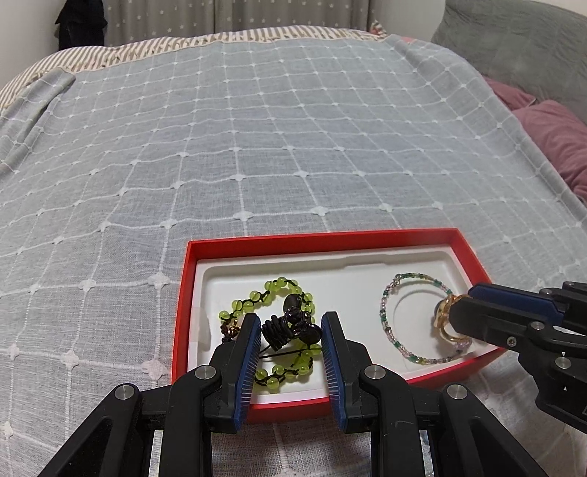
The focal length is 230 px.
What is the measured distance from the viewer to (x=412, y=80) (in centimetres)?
58.8

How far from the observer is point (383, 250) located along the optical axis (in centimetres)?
17.5

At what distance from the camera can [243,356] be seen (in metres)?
0.087

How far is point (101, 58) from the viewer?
22.01 inches

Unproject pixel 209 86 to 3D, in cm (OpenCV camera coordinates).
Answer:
(-20.6, -39.1, 54.6)

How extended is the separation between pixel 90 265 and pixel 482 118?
77.6 cm

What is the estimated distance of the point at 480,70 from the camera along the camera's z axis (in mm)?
820

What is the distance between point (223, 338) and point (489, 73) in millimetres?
1403

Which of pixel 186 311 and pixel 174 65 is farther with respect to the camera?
pixel 174 65

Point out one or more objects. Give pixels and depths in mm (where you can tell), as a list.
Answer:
- black hair clip (289, 326): 125 mm
- red box (323, 237): 166 mm
- green bead bracelet (273, 288)
- grey-blue checked bedspread (256, 146): 361 mm
- grey cushion (514, 40)

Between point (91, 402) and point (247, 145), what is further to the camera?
point (247, 145)

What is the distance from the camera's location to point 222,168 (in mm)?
315

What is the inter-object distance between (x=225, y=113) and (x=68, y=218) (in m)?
0.342

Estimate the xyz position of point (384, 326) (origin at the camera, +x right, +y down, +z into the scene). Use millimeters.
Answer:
(54, 48, 145)

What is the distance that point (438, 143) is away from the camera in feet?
1.389

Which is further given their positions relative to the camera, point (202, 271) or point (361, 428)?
point (202, 271)

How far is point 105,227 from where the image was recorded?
9.10 inches

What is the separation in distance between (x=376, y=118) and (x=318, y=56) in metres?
0.330
